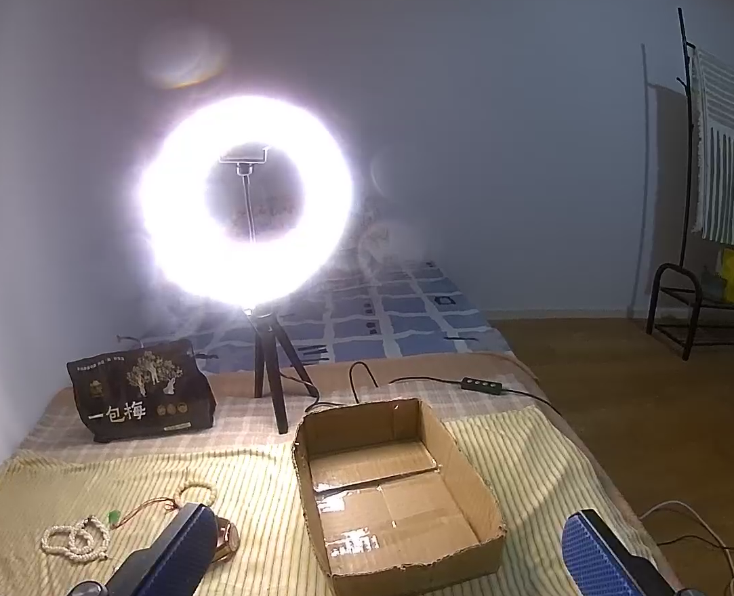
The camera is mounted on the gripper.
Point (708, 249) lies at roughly 5.5 feet from the camera.
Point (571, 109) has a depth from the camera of 5.6 feet.
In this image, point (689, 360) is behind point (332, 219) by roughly 2.9 feet.
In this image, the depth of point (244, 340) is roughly 3.3 feet.
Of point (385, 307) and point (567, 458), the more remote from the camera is point (385, 307).
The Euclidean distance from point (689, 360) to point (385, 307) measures 4.6 feet.
